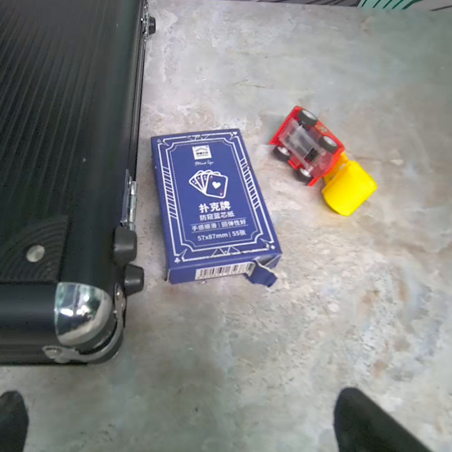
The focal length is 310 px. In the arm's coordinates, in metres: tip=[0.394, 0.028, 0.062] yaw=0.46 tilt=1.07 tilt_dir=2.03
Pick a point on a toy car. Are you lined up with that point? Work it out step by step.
Toy car: pixel (305, 142)
Where the gripper would land if it went straight down: (180, 416)
Gap right in the image ≈ 0.080 m
Gap up in the image ≈ 0.140 m
Image right, in the arm's axes = (cos(yaw), sin(yaw)) = (cos(0.46), sin(0.46)) = (0.896, 0.444)
Image up, in the arm's axes = (-sin(yaw), cos(yaw)) = (-0.444, 0.896)
Move = gap right × image right + gap up × image up = 0.080 × (0.896, 0.444) + 0.140 × (-0.444, 0.896) = (0.010, 0.161) m
Target = tip + move = (0.394, 0.028) + (0.010, 0.161) = (0.404, 0.189) m
Length of the move = √(0.010² + 0.161²) = 0.161 m
Lined up (within 0.02 m)? 0.161 ≥ 0.02, so no
